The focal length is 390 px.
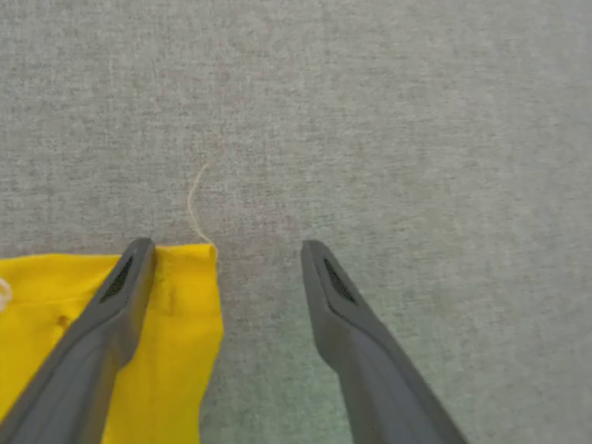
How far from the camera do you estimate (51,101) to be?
96 millimetres

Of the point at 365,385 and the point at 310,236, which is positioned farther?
the point at 310,236

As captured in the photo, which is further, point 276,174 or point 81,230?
point 276,174

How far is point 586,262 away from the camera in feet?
0.503

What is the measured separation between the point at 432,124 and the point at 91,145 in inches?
4.33

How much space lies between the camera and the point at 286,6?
0.128m

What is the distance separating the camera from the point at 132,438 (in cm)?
9.1

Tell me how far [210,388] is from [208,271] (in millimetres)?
30

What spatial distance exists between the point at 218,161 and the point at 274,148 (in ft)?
0.060

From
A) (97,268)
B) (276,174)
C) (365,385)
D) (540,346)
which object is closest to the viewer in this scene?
(365,385)

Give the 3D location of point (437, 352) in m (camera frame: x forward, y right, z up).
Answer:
(0.124, 0.041, -0.038)

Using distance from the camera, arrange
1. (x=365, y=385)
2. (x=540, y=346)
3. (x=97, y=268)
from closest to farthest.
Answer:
(x=365, y=385)
(x=97, y=268)
(x=540, y=346)

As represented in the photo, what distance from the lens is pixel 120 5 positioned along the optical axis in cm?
10.8

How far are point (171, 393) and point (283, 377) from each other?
30mm

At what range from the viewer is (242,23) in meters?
0.120

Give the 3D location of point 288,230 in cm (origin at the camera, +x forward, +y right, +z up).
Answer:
(11.3, -0.3, -0.2)

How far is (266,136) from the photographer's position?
11.6 cm

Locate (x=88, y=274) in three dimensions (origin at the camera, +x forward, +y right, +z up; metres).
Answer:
(0.091, -0.052, -0.014)

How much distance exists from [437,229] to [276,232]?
0.053 metres

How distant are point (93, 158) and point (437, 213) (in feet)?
0.350

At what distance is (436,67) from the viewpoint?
5.65 inches

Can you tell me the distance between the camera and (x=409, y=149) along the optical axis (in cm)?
13.2
